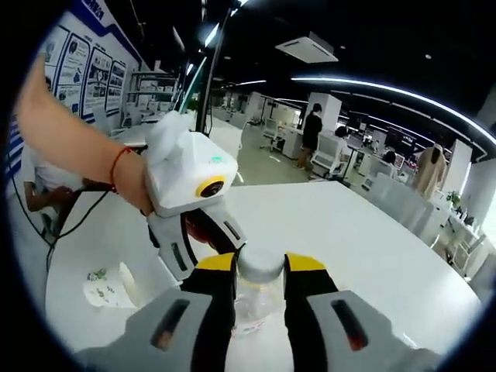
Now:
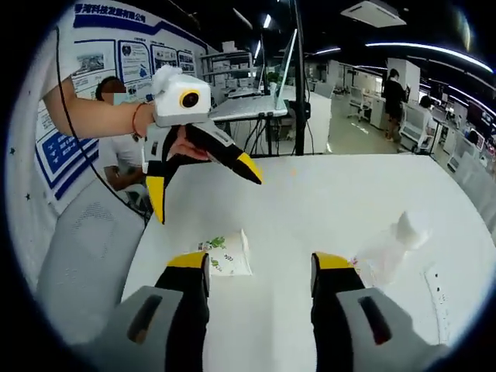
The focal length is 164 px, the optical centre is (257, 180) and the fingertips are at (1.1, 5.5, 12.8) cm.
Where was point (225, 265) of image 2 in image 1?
[110, 297]
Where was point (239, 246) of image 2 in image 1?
[119, 280]
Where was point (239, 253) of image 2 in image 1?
[119, 286]
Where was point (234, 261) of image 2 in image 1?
[116, 294]
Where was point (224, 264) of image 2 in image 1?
[109, 296]
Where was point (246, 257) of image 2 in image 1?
[126, 291]
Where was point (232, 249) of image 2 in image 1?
[113, 282]
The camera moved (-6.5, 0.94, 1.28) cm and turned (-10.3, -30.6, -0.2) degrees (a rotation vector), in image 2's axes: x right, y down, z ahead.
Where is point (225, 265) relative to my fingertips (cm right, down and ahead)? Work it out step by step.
Same point in image 1: (110, 297)
Lens distortion: too large to triangulate
Depth by eye ≈ 19.3 cm
Right of the camera ≈ -4.2 cm
Down from the camera ≈ 11.2 cm
From the fingertips = (right, down, depth) - fingertips = (-4.2, 11.2, 19.3) - (1.1, 5.5, 12.8) = (-5.3, 5.7, 6.5) cm
Between the fingers? no
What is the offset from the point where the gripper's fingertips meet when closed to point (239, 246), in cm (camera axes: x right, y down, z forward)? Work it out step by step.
Same point in image 1: (119, 280)
Lens distortion: too large to triangulate
Depth by eye ≈ 20.0 cm
Right of the camera ≈ -2.3 cm
Down from the camera ≈ 8.6 cm
From the fingertips = (right, down, depth) - fingertips = (-2.3, 8.6, 20.0) - (1.1, 5.5, 12.8) = (-3.4, 3.1, 7.2) cm
Between the fingers? no
